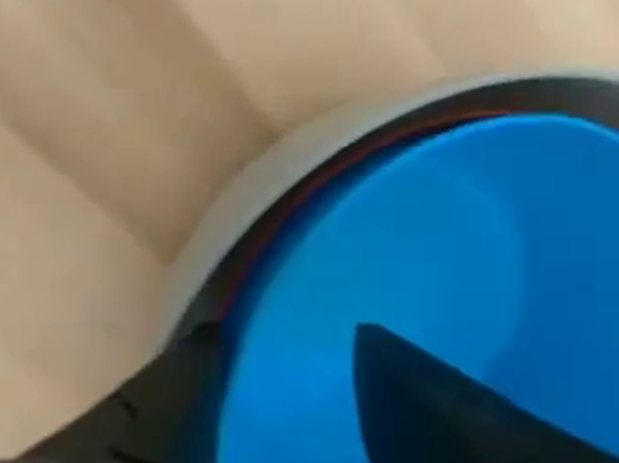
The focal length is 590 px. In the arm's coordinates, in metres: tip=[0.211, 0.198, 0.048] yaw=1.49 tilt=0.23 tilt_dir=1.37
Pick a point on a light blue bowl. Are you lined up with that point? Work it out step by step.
Light blue bowl: at (504, 259)
Where the gripper would land: (233, 222)
Error right in the image ≈ 0.062 m
Error up in the image ≈ -0.001 m
Image right, in the arm's axes = (cos(yaw), sin(yaw)) = (cos(1.49), sin(1.49)) = (0.081, 0.997)
Image up, in the arm's axes = (-sin(yaw), cos(yaw)) = (-0.997, 0.081)
Move = error right × image right + error up × image up = 0.062 × (0.081, 0.997) + (-0.001) × (-0.997, 0.081) = (0.006, 0.062) m
New position = tip + move = (0.211, 0.198) + (0.006, 0.062) = (0.217, 0.260) m
Length of the move = √(0.006² + 0.062²) = 0.062 m
Lined up (within 0.02 m)? 0.062 ≥ 0.02, so no
